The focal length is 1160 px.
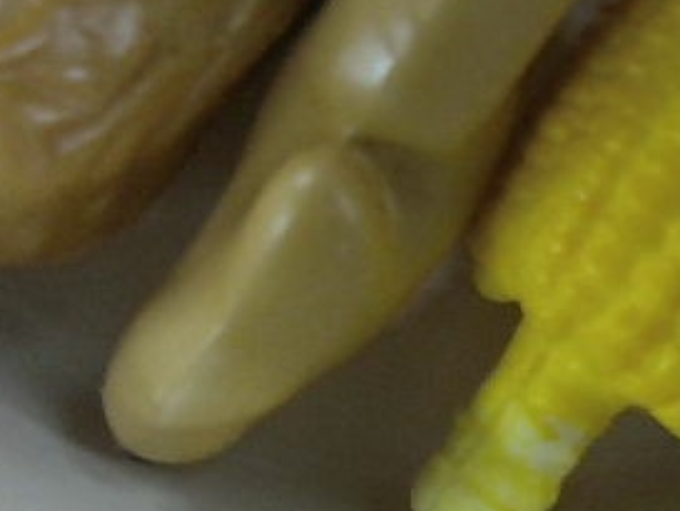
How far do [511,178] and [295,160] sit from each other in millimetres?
29

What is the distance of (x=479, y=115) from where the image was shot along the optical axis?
0.140m

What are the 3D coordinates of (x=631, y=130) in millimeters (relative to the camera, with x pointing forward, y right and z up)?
(141, 36, 15)

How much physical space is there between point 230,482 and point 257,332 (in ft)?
0.108

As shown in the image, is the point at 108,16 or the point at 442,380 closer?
the point at 108,16

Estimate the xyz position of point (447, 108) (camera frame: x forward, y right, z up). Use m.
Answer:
(0.137, 0.013, 0.017)

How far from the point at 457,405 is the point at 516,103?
49 millimetres

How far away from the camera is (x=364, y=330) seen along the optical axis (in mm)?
149

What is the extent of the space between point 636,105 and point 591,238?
0.017 metres

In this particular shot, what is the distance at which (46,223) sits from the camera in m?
0.156

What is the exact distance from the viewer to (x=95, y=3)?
0.488 ft

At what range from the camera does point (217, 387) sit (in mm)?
149

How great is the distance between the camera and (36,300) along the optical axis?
0.174 meters

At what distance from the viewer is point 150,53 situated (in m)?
0.151

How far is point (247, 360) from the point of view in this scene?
14.7 cm

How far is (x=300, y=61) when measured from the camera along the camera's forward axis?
0.474 ft

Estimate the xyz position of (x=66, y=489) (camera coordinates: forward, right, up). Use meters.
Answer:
(0.155, -0.036, -0.031)

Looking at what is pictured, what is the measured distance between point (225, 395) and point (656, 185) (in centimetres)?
6.0
